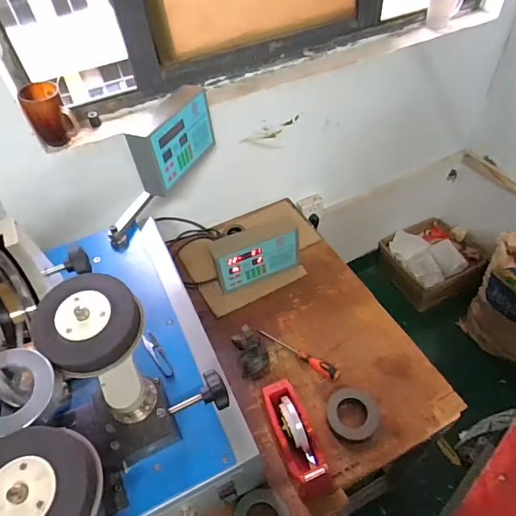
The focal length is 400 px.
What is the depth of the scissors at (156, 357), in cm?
73.5
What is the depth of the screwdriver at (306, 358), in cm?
93.7
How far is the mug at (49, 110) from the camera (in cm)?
89.1
